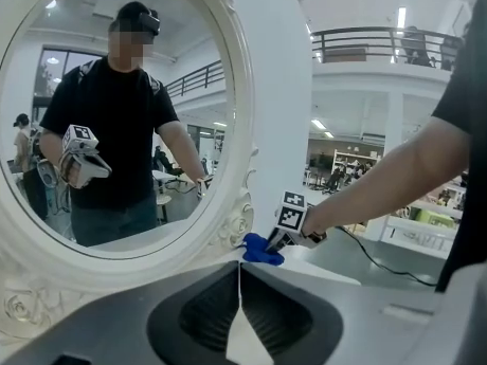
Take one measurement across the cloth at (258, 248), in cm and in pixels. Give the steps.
True span ≈ 10.6 cm
Opposite edges: (243, 246), (277, 251)
Span in the image = sqrt((277 - 243)^2 + (251 - 246)^2) = 34 px
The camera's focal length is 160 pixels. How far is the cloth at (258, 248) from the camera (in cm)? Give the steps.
Depth = focal length * true span / span in the image = 160 * 10.6 / 34 = 49.9 cm
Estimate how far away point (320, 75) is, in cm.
229.5
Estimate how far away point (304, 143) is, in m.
0.966
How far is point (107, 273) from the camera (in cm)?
19.9
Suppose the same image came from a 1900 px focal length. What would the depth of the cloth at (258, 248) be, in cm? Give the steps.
Depth = focal length * true span / span in the image = 1900 * 10.6 / 34 = 592.4 cm
